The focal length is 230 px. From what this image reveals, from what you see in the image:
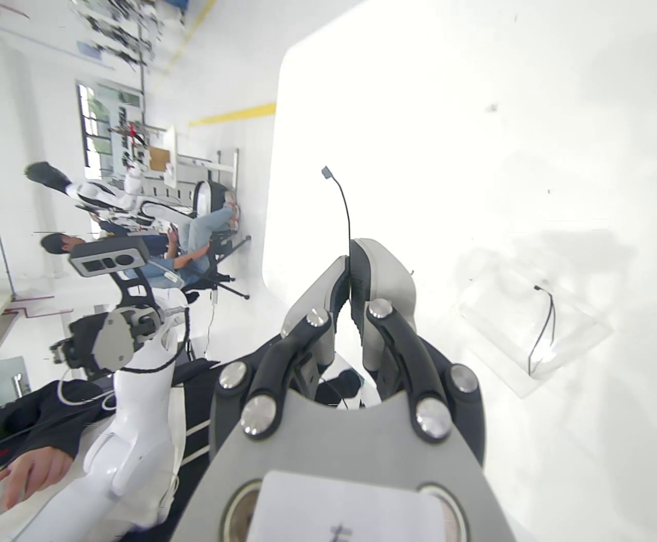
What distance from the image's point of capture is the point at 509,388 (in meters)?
0.240

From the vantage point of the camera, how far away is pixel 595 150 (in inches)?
7.47

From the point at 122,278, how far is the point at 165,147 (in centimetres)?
299.6

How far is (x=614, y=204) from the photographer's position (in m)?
0.184

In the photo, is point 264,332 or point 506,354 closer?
point 506,354

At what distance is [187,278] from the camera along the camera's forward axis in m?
2.111

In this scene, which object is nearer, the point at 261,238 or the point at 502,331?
the point at 502,331

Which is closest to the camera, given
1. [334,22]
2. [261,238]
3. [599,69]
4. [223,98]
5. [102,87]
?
[599,69]

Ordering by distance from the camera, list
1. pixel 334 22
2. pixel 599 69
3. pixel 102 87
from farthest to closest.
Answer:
pixel 102 87 > pixel 334 22 > pixel 599 69

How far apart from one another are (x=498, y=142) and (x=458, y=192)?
6.0 cm

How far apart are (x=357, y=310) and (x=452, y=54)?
0.324 m

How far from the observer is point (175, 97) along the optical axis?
4.283 m

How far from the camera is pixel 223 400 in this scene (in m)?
0.063

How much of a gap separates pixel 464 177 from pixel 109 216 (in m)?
3.208

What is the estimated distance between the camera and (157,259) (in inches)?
80.11

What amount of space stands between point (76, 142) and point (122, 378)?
6730 mm

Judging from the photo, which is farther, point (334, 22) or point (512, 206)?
point (334, 22)

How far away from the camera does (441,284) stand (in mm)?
289

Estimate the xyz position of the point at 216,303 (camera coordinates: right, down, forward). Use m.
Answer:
(-1.975, 0.754, 3.429)

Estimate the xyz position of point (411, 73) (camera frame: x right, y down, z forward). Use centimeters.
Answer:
(8.5, -24.0, 30.5)

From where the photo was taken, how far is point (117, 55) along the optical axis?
14.654ft

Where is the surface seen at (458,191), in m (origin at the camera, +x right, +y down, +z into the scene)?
(0.130, -0.073, 0.270)

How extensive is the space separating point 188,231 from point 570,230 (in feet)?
9.505
